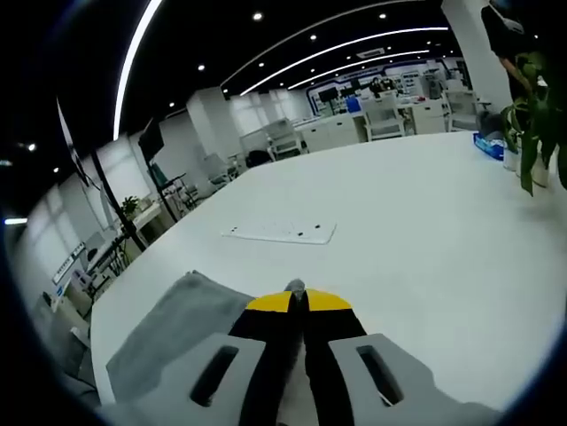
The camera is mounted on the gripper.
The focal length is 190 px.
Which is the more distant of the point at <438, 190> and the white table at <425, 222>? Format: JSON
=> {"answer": "point at <438, 190>"}
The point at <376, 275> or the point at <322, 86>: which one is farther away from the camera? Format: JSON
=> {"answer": "point at <322, 86>"}
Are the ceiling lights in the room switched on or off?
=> The ceiling lights are switched on.
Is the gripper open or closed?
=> Closed, or nearly so
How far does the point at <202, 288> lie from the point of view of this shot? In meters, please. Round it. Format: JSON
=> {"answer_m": 0.29}
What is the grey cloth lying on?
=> The grey cloth is lying on the white table.
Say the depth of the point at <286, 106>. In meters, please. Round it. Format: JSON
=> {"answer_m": 5.90}
